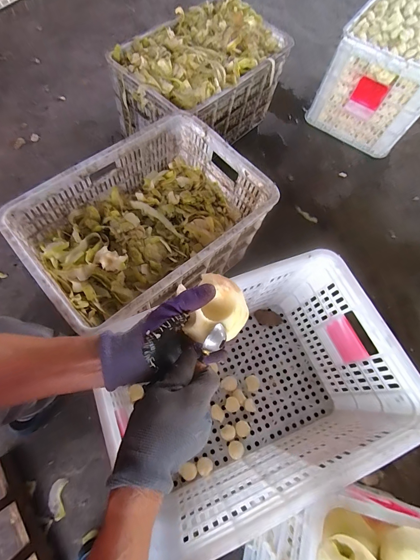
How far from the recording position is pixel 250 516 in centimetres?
44.0

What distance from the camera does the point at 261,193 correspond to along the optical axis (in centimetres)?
69.8

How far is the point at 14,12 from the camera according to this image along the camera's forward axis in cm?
126.9

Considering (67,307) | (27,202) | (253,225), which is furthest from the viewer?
(253,225)

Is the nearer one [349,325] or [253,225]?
[349,325]

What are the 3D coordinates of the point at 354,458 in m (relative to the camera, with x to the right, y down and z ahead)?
(0.227, 0.286, 0.495)

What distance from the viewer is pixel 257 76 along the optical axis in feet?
2.934

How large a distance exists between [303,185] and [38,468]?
3.769 ft

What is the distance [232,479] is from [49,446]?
43.5cm

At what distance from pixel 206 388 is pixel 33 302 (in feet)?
2.323

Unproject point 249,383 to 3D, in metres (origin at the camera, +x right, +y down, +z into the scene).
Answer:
(0.097, 0.263, 0.754)

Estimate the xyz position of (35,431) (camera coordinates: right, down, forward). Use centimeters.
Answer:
(-42.1, 36.4, 66.4)

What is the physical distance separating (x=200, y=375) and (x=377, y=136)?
1.160m

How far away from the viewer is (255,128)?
113.1 centimetres

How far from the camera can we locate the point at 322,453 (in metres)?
0.564

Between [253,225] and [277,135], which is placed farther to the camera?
[277,135]

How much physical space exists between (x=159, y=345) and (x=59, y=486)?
1.959ft

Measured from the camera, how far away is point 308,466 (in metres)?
0.531

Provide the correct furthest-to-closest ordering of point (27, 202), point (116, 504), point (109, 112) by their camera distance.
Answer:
point (109, 112)
point (27, 202)
point (116, 504)

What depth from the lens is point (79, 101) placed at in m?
1.070

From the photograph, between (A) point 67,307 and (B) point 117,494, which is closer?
(B) point 117,494

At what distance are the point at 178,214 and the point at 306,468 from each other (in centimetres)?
61.1

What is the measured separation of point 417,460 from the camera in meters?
0.770
